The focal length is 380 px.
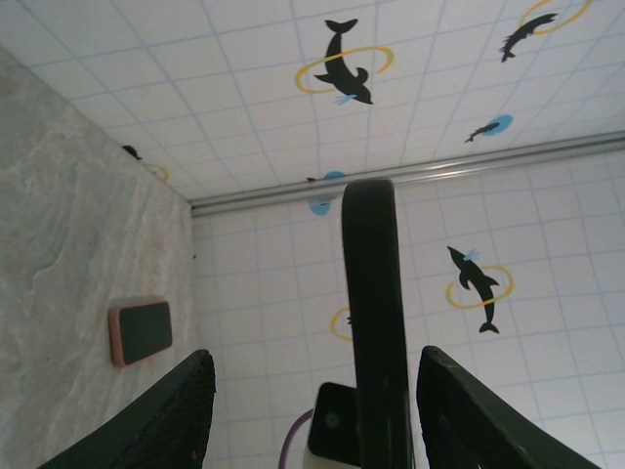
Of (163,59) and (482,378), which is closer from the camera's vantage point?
(163,59)

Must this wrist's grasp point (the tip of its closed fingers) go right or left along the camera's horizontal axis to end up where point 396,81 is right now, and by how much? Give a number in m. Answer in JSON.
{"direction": "right", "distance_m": 0.118}

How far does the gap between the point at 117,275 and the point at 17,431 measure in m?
0.209

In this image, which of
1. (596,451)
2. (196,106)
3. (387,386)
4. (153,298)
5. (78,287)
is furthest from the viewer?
(596,451)

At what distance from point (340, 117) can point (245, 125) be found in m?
0.148

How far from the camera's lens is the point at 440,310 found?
0.764 meters

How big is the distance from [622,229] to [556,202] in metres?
0.134

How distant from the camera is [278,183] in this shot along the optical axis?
2.666 feet

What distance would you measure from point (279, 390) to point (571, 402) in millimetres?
550

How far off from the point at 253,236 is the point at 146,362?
1.199ft

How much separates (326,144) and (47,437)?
0.548 m

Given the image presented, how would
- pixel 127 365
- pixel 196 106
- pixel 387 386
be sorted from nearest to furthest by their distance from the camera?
pixel 387 386 < pixel 127 365 < pixel 196 106

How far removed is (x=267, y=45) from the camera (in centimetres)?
43.4

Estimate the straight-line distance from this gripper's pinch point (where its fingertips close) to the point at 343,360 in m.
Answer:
0.699

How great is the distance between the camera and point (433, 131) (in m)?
0.683

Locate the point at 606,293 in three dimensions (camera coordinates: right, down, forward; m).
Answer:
(0.579, 0.112, 0.741)

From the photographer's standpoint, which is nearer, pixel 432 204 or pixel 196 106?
pixel 196 106

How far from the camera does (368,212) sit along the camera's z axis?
82mm

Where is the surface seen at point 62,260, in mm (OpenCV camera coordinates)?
(-261, 25, 397)

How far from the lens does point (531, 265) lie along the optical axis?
766 mm

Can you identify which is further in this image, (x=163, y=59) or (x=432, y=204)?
(x=432, y=204)

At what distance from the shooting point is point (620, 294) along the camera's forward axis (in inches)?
29.08

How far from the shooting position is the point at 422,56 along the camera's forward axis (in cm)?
48.7

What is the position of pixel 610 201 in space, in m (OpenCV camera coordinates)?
(0.616, -0.071, 0.778)

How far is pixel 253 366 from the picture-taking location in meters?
0.769

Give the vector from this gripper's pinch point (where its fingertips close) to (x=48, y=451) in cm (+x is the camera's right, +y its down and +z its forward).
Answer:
(-24.1, 16.3, 24.9)

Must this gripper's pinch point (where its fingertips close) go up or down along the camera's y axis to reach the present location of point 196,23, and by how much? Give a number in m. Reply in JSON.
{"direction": "up", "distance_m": 0.252}
